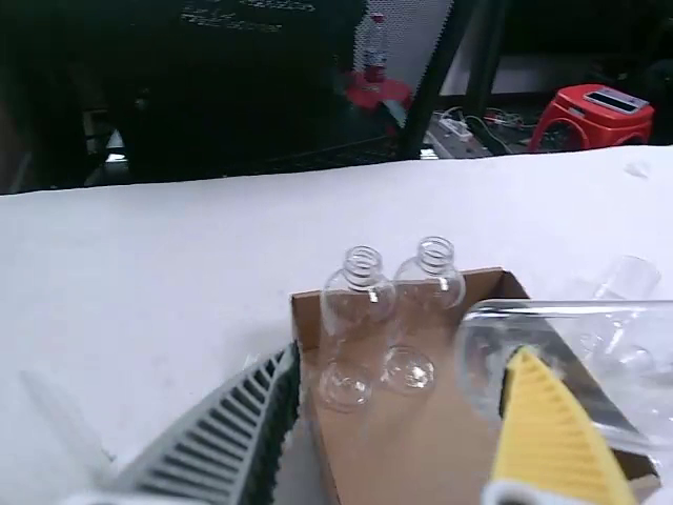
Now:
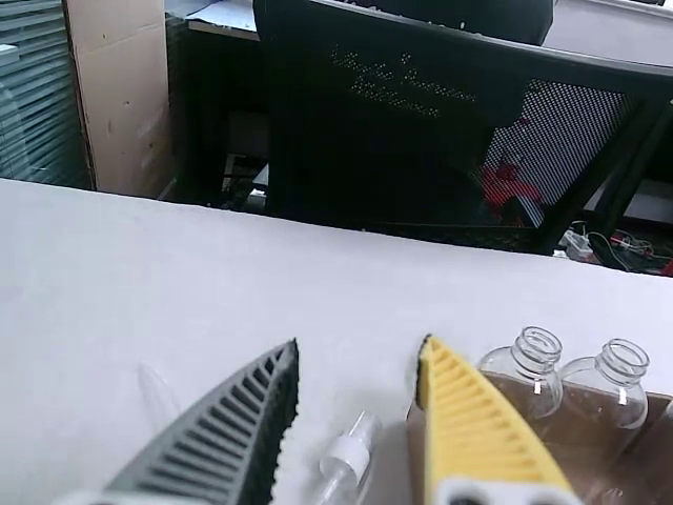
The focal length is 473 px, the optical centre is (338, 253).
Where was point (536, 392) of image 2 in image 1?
[373, 301]
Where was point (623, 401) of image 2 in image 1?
[444, 287]
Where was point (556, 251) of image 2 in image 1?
[423, 151]
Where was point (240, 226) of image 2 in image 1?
[95, 204]
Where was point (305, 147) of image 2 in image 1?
[150, 100]
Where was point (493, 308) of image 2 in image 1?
[359, 224]
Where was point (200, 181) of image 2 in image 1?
[62, 150]
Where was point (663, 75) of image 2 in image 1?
out of view
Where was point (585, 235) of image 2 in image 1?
[462, 120]
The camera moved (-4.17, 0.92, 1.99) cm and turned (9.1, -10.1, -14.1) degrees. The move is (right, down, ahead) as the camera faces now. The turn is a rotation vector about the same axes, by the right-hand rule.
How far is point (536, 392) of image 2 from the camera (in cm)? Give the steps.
In image 1: (373, 301)
Lens distortion: small
Corrected for the turn = (373, 301) rotated by (-9.1, 10.1, 14.1) degrees = (437, 399)
Shift in x = 437 − 536 = -99 px
Pixels from centre = 437 − 338 = 99 px
Depth = (focal length × move right − pixels from centre × move ahead) / shift = (473 × (-4.17) − 99 × 1.99) / (-99) = (-1972.41 − 197.01) / (-99) = -2169.42 / (-99) = 21.9 cm
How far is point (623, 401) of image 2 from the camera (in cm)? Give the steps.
In image 1: (444, 287)
Lens distortion: small
Corrected for the turn = (444, 287) rotated by (-9.1, 10.1, 14.1) degrees = (518, 406)
Shift in x = 518 − 623 = -105 px
Pixels from centre = 518 − 338 = 180 px
Depth = (focal length × move right − pixels from centre × move ahead) / shift = (473 × (-4.17) − 180 × 1.99) / (-105) = (-1972.41 − 358.2) / (-105) = -2330.61 / (-105) = 22.2 cm
